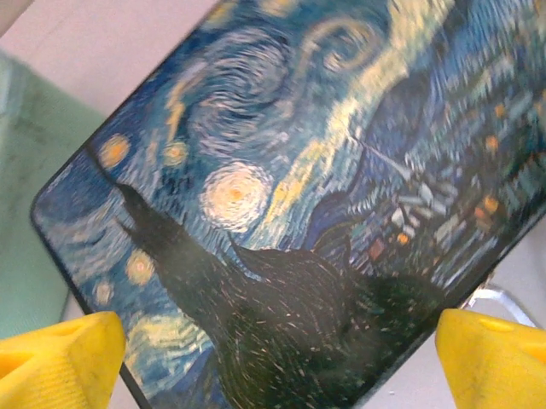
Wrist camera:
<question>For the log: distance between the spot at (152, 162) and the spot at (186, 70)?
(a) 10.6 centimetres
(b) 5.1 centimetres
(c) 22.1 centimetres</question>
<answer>b</answer>
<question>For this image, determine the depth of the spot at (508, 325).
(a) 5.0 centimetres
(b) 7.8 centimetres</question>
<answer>b</answer>
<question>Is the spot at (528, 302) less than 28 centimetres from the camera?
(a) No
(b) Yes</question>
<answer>b</answer>
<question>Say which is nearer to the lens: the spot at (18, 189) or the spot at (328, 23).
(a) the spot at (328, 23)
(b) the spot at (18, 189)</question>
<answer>a</answer>
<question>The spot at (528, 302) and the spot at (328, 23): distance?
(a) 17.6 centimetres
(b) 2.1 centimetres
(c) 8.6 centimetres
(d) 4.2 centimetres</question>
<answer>a</answer>
